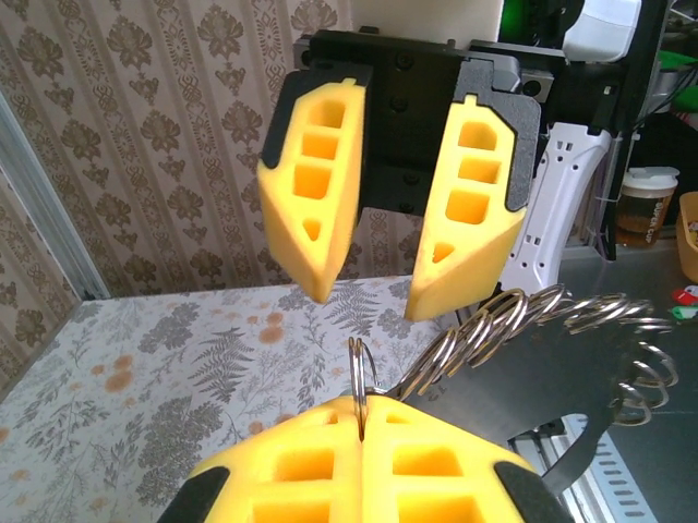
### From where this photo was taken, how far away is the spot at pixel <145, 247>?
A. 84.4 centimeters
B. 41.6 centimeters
A

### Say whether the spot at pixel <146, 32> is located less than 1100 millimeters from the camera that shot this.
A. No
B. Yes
B

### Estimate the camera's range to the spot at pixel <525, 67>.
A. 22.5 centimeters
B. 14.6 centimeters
B

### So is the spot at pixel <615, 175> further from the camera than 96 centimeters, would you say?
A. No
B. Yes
A

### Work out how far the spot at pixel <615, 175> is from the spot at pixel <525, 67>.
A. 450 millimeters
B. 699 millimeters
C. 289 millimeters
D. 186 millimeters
B

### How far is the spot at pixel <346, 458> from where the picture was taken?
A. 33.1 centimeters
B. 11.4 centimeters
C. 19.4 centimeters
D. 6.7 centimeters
D

